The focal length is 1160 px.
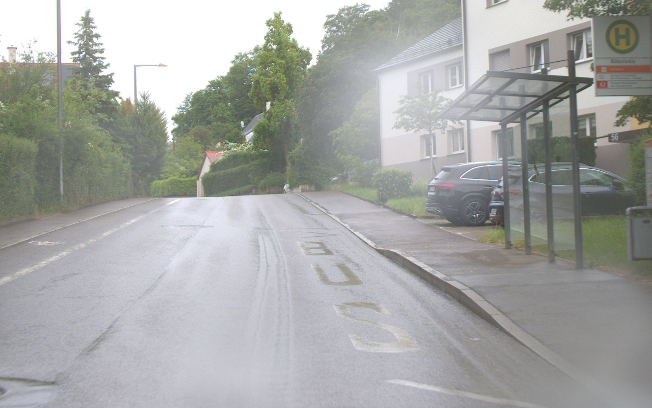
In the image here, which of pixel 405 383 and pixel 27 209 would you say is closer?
pixel 405 383

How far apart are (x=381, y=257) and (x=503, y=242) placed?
296 cm

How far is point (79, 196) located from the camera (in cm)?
4183

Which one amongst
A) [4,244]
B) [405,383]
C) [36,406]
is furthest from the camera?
[4,244]

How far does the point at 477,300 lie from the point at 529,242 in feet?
25.0

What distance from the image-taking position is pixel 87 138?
41.3 metres

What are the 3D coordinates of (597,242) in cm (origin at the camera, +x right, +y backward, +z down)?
(442, -1882, 69)

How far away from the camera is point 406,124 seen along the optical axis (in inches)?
1841

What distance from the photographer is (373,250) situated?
23375 mm

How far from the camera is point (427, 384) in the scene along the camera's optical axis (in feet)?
28.3

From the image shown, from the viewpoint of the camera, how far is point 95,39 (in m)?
59.7

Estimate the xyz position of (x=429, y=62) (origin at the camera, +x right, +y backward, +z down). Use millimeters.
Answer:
(4697, -51614, -6046)

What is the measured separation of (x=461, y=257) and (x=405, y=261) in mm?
1858

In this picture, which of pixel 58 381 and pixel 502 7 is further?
pixel 502 7

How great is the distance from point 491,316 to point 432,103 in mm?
34122

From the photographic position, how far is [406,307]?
45.0 feet

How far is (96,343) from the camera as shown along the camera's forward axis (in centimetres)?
1083

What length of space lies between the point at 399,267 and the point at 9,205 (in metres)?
15.0

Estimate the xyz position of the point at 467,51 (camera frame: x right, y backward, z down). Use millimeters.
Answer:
(6053, -49080, -6224)

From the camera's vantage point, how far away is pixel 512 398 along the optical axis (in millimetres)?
8163

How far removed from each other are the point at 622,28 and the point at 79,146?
1162 inches

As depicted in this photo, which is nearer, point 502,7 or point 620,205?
point 620,205

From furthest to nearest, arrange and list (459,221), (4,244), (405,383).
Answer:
(459,221) → (4,244) → (405,383)
